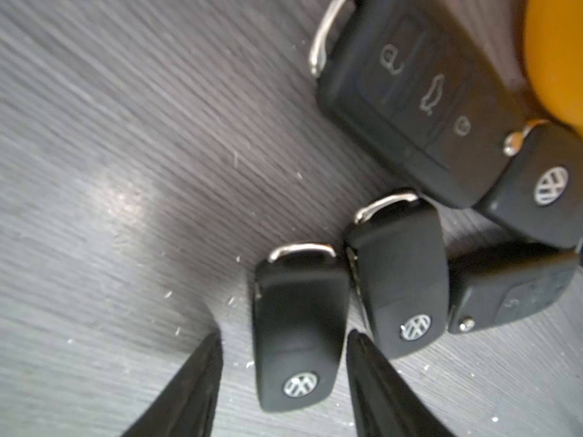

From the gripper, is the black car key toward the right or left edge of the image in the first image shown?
right
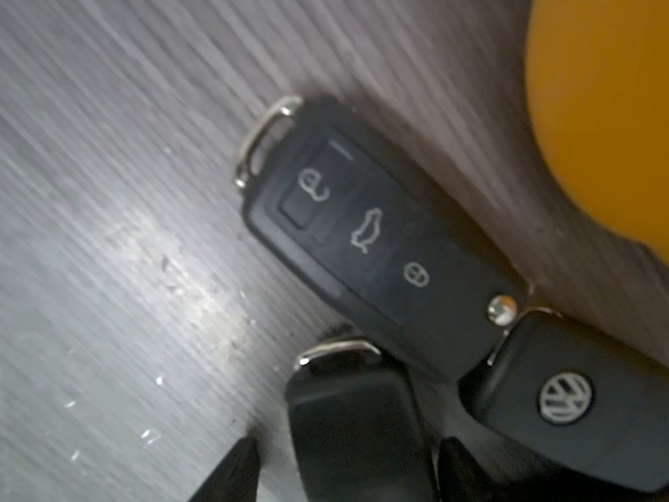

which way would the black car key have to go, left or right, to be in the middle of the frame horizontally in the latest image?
left
